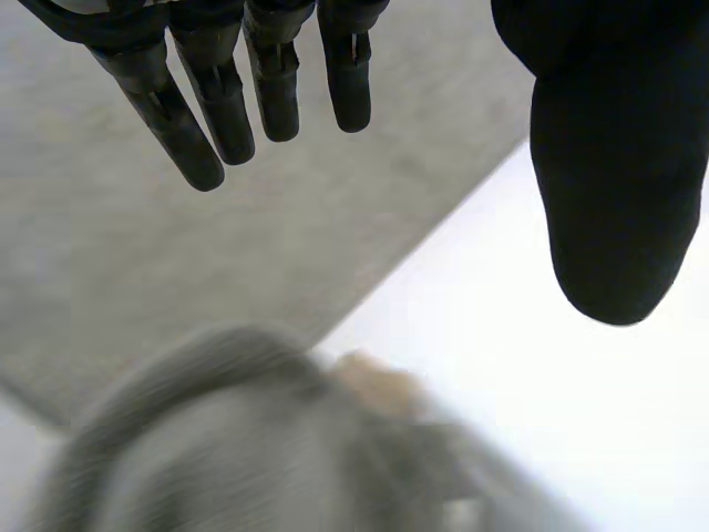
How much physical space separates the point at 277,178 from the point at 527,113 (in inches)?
17.39

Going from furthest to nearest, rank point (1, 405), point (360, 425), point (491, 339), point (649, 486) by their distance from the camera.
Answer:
point (1, 405) → point (491, 339) → point (360, 425) → point (649, 486)

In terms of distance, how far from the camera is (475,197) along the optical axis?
0.68m

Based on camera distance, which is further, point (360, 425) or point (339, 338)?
point (339, 338)

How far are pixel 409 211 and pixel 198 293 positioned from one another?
33.6 cm

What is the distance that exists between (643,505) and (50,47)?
0.69 meters

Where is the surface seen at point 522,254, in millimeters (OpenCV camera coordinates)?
(180, -17, 467)

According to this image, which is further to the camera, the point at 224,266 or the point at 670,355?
the point at 224,266

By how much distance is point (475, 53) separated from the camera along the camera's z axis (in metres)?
0.69

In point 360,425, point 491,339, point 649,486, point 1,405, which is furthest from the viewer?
point 1,405

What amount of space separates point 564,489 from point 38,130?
0.64m

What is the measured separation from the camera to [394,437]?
0.941 ft

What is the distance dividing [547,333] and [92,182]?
1.781 feet

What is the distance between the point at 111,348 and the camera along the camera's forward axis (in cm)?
57.1

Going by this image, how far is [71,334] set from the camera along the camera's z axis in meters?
0.55

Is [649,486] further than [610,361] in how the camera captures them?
No

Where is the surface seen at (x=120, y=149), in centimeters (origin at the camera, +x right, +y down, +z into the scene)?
(-29.6, -15.2, 54.2)

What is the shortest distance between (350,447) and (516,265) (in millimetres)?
280

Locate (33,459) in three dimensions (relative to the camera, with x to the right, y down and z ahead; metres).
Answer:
(-0.375, 0.221, 0.502)

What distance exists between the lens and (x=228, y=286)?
609 mm

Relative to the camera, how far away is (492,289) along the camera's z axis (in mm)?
452

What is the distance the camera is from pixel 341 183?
64.1 cm

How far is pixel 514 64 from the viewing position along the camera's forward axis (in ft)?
2.34
